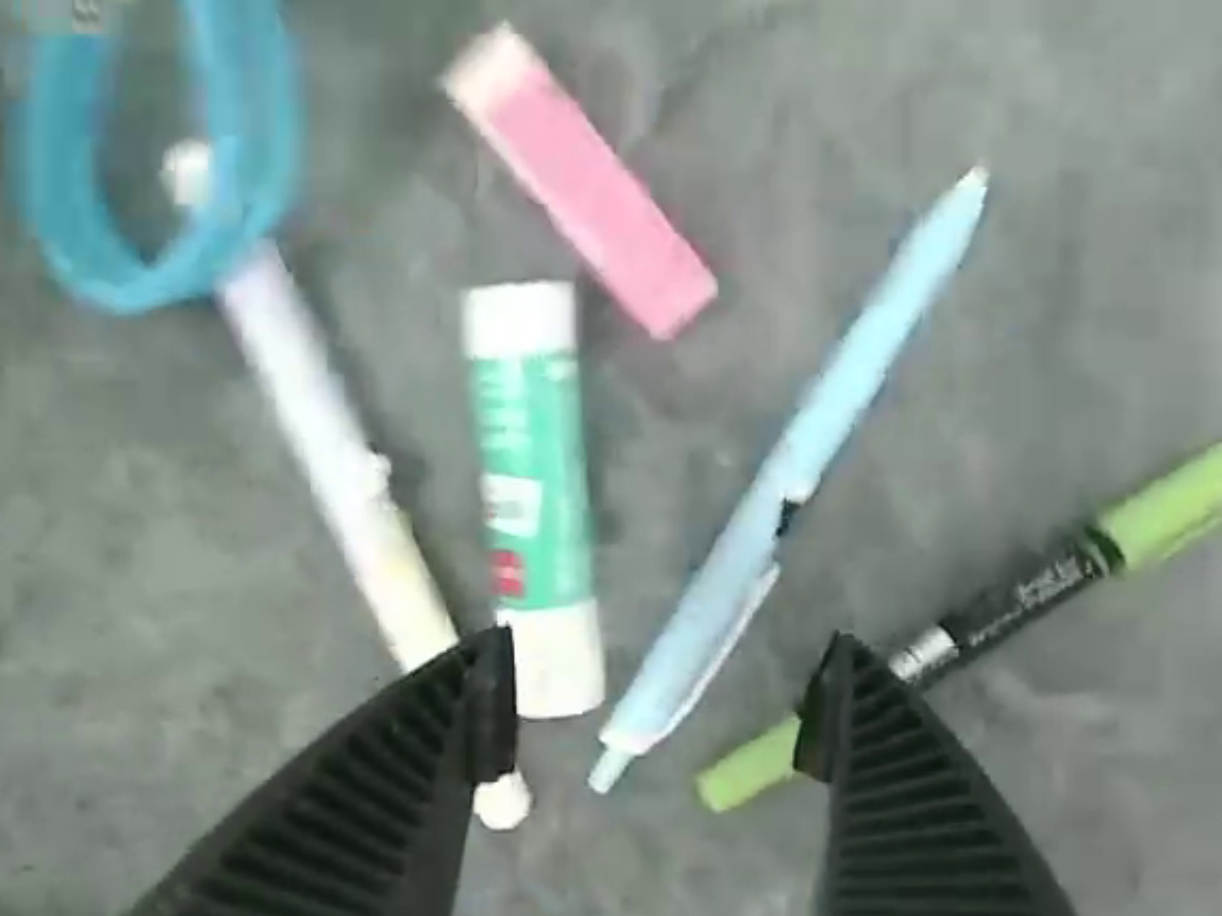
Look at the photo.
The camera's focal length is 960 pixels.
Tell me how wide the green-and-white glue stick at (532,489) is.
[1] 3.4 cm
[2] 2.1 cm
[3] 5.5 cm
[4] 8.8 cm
2

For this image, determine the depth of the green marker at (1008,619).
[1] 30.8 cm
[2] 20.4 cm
2

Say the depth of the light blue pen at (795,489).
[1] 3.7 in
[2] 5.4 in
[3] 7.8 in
3

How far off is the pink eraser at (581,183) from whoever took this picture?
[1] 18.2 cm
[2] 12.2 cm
1

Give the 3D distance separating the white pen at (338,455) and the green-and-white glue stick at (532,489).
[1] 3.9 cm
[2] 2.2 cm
1

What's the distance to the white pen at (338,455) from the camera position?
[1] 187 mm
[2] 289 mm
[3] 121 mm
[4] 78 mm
1

